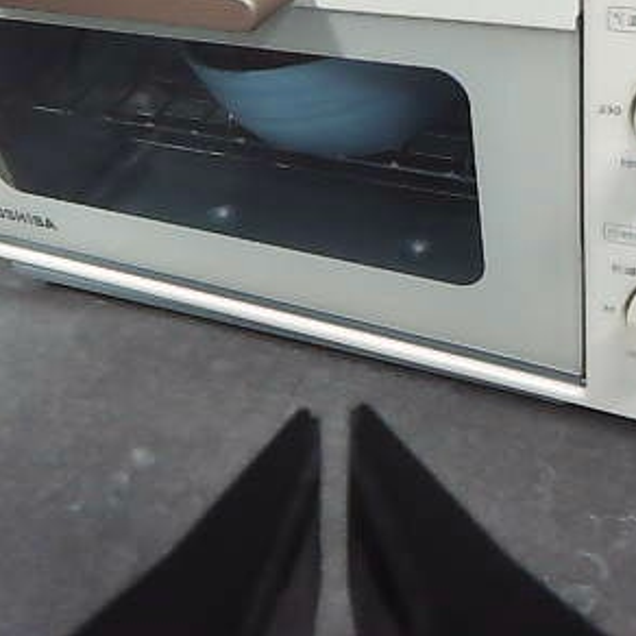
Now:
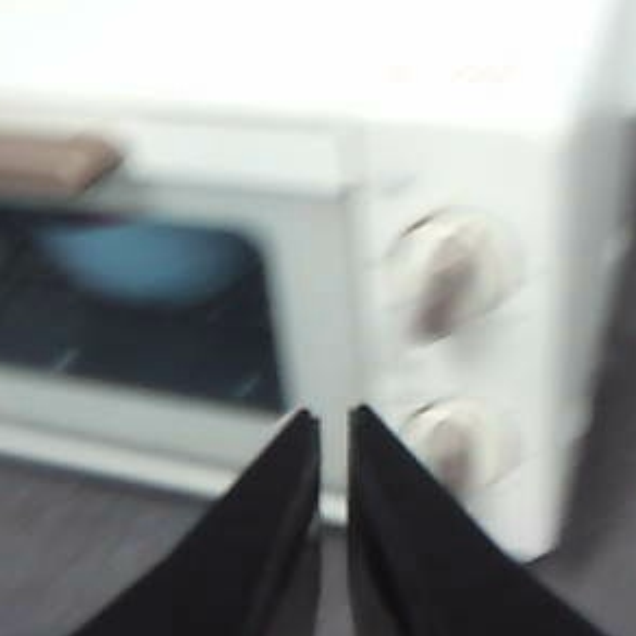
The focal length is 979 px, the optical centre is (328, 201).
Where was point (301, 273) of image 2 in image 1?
[511, 121]
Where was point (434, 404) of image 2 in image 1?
out of view
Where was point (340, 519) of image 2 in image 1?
[531, 393]
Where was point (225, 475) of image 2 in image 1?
[402, 339]
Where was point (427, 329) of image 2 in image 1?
out of view
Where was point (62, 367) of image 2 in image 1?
[227, 217]
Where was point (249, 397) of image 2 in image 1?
[435, 258]
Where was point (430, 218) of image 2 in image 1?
out of view
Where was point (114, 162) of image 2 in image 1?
out of view
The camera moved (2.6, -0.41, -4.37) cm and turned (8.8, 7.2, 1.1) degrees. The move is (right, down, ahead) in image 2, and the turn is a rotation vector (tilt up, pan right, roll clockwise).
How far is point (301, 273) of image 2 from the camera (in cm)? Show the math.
Same point in image 1: (511, 121)
Lens distortion: small
With the camera's turn undone = (511, 121) rotated by (-8.8, -7.2, -1.1) degrees = (386, 270)
Parallax in x = 386 − 301 = 85 px
Pixels from centre = 386 − 328 = 58 px
Depth = (focal length × move right − pixels from centre × move ahead) / parallax = (979 × 2.6 − 58 × (-4.37)) / 85 = (2545.4 − (-253.46)) / 85 = 2798.86 / 85 = 32.9 cm
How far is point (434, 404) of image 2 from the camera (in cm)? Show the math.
Same point in image 1: out of view, so can't triangulate
Depth ≈ 33.6 cm
